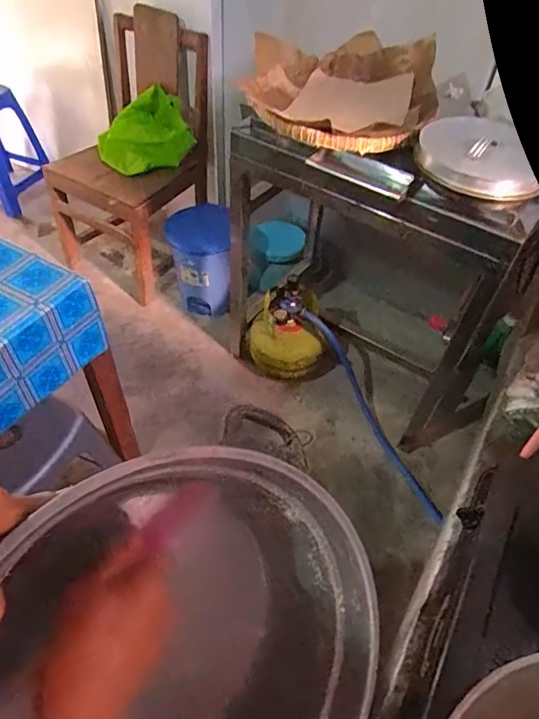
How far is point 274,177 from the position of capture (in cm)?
125.2

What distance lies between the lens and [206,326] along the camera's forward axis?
1.80 metres

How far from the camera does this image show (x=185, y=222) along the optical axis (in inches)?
64.41

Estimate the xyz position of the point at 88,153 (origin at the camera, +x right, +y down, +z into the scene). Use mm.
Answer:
(-646, -736, 1739)

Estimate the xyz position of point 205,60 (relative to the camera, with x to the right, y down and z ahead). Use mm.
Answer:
(-202, -943, 1536)

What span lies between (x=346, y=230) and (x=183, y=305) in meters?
0.66

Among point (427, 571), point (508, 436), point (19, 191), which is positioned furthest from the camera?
point (19, 191)

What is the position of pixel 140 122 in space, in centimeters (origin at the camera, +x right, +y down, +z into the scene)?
(-42.7, -78.1, 160.7)

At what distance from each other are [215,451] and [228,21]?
1.61 m

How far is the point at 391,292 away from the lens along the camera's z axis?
5.723 feet

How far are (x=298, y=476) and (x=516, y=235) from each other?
0.82 m

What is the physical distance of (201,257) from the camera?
5.332 ft

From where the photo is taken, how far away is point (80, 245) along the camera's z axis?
6.376 ft

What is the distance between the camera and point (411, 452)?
1.53 metres

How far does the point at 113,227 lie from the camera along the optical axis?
1.81 metres

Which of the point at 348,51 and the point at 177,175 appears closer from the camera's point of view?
the point at 348,51

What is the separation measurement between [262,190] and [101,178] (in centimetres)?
67.8

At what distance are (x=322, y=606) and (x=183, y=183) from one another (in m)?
1.55

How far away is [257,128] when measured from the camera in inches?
43.75

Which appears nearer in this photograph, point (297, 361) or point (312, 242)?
point (297, 361)

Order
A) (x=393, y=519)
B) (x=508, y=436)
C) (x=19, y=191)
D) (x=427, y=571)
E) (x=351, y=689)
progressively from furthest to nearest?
(x=19, y=191) > (x=393, y=519) > (x=508, y=436) > (x=427, y=571) > (x=351, y=689)

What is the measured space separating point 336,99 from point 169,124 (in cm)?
67.9

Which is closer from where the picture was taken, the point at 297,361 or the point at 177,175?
the point at 297,361
